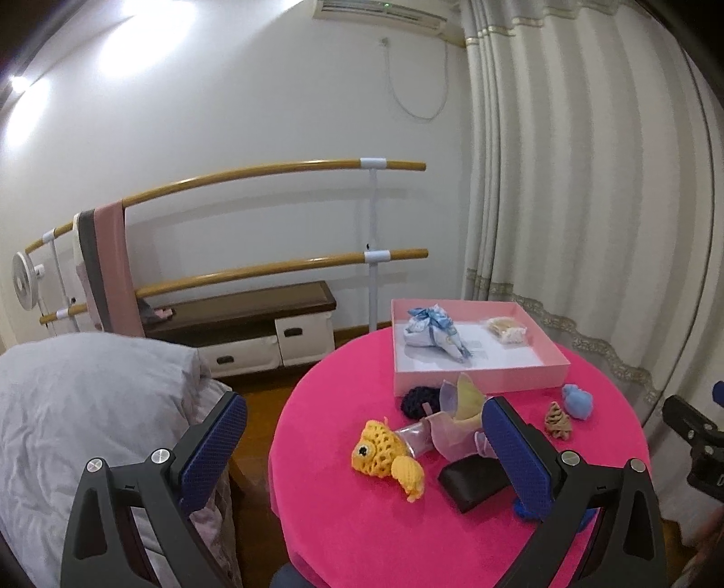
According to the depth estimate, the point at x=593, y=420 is 1.2ft from the camera.
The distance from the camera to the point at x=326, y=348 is 5.3ft.
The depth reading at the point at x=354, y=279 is 6.0ft.
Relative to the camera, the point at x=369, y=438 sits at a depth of 1.1ft.
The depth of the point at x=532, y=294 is 4.6ft.
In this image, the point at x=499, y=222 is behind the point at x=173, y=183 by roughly 1.4ft.
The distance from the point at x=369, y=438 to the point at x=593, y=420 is 1.3ft.
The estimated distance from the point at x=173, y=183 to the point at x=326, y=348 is 4.0ft.
